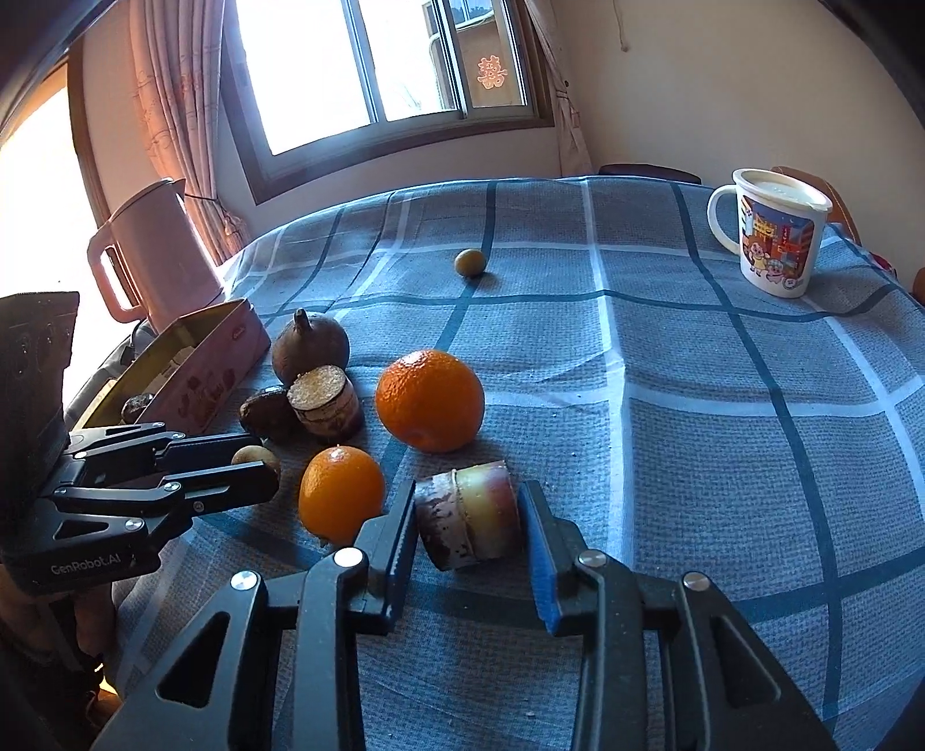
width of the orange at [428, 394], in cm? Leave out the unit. 4.7
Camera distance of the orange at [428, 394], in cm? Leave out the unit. 13.7
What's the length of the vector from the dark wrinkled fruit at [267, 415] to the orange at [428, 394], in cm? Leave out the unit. 9.7
